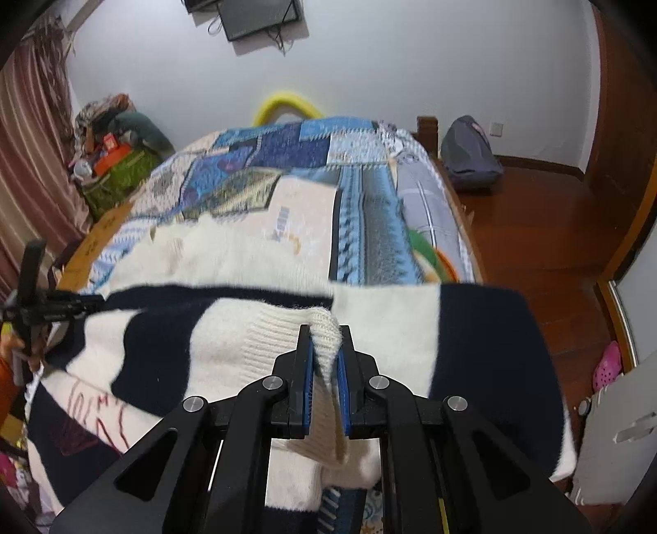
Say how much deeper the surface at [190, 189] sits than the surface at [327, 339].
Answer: 46.7 centimeters
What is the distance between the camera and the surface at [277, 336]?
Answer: 13.9 centimeters
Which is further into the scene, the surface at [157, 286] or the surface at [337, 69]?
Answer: the surface at [337, 69]
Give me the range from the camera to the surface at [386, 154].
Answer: 48.6 centimeters
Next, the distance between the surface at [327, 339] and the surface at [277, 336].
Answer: 4.0 centimeters
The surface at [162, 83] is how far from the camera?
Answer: 104.4 centimeters
